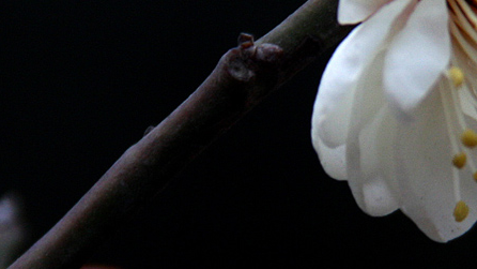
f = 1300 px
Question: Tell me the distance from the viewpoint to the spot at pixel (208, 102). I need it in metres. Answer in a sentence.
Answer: Along the camera's viewing axis, the spot at pixel (208, 102) is 0.081 metres out.

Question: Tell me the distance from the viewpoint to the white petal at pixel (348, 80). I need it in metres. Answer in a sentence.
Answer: Along the camera's viewing axis, the white petal at pixel (348, 80) is 0.079 metres out.

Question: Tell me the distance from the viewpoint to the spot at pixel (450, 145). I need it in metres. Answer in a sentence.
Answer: Along the camera's viewing axis, the spot at pixel (450, 145) is 0.088 metres out.

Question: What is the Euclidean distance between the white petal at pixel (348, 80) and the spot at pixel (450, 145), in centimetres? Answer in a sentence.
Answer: Taking depth into account, the white petal at pixel (348, 80) and the spot at pixel (450, 145) are 1.2 centimetres apart.

